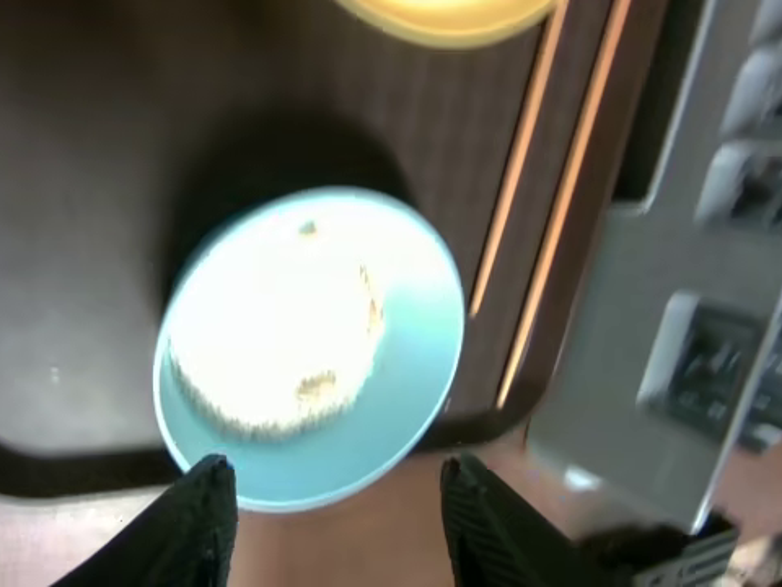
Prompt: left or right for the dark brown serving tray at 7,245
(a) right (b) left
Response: (b)

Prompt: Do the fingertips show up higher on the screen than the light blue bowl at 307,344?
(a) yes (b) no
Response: (b)

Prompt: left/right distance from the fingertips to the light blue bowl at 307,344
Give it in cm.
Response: 1.1 centimeters left

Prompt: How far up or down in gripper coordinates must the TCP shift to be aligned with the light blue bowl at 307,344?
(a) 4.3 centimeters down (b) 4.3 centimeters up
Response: (a)

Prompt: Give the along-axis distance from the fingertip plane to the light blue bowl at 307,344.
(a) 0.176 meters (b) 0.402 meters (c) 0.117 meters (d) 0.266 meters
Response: (c)

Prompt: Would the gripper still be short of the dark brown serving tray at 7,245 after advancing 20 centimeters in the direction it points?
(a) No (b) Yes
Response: (a)

